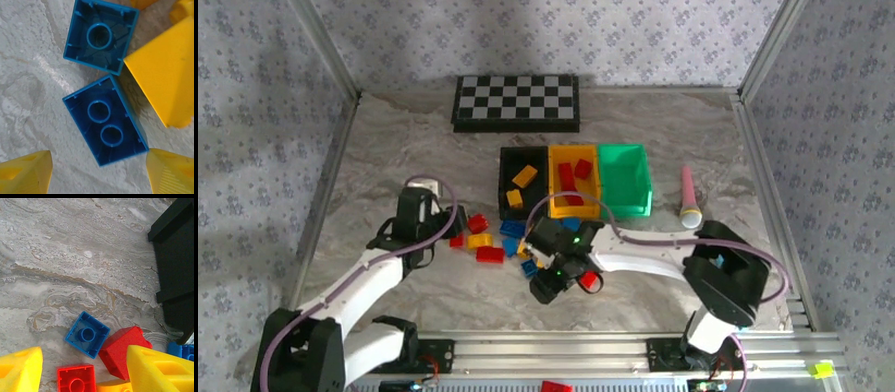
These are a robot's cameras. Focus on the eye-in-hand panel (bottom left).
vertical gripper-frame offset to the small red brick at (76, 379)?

4.9 centimetres down

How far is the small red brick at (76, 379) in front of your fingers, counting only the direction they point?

2.0 centimetres

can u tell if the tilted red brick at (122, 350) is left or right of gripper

right

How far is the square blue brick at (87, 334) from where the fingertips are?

6.1 centimetres

